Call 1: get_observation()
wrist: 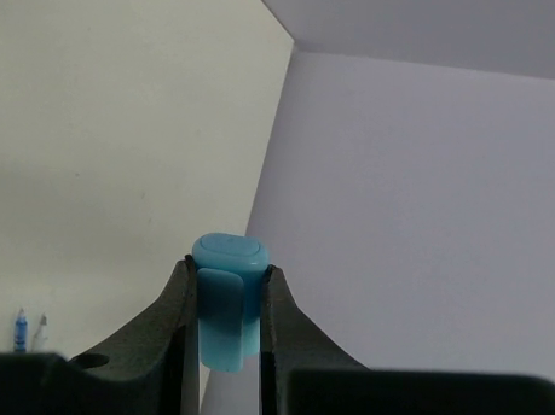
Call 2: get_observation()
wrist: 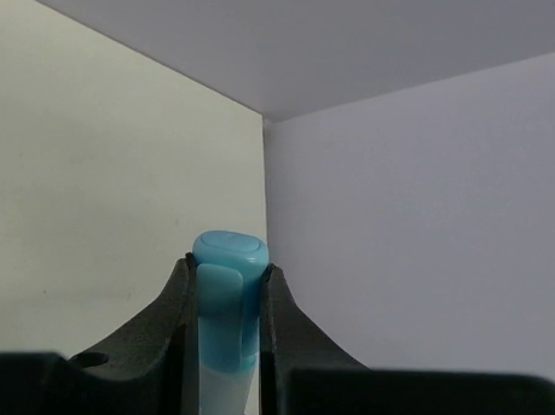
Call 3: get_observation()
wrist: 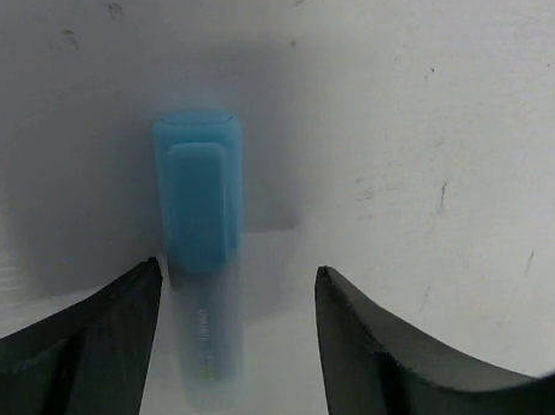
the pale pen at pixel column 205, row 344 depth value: 17.6 cm.
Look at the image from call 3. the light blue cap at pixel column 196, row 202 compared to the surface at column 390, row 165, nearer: The light blue cap at pixel column 196, row 202.
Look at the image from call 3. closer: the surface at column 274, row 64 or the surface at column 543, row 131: The surface at column 274, row 64.
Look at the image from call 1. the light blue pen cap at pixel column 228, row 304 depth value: 10.6 cm.
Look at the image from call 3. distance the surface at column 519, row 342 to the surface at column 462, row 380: 25.6 cm.
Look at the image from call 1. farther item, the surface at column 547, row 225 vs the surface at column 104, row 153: The surface at column 547, row 225.
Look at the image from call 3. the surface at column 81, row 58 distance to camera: 11.5 cm.
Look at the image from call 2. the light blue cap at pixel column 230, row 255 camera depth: 13.3 cm.
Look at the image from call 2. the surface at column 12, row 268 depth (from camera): 41.0 cm.
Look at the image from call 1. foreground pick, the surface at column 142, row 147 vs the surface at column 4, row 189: The surface at column 4, row 189.
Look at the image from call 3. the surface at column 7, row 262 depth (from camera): 13.3 cm.
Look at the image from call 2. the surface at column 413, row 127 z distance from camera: 71.8 cm.
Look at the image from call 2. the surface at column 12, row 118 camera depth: 42.8 cm.
